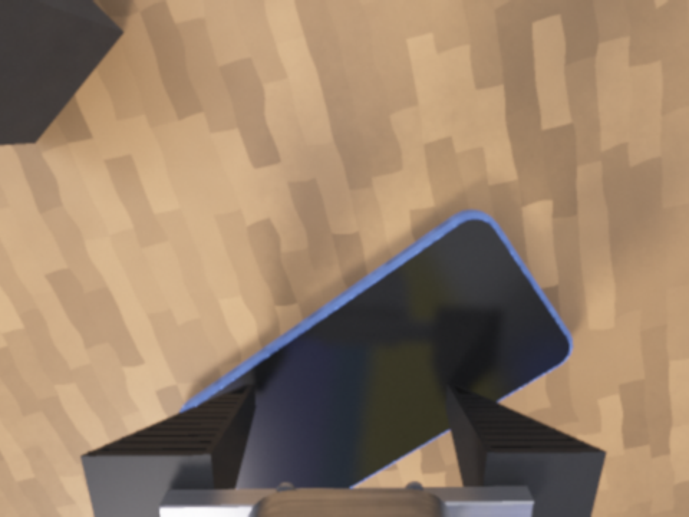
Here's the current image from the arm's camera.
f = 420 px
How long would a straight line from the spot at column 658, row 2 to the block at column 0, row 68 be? Around 18.9 cm, point to point.
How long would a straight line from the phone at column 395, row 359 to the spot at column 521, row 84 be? Around 10.8 cm, point to point.
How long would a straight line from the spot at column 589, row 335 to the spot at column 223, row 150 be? Around 15.7 cm, point to point.
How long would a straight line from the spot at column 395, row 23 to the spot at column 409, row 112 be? Around 2.7 cm, point to point.
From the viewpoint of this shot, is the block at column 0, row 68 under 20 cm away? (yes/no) Yes
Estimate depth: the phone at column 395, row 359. 16.2 cm from the camera.
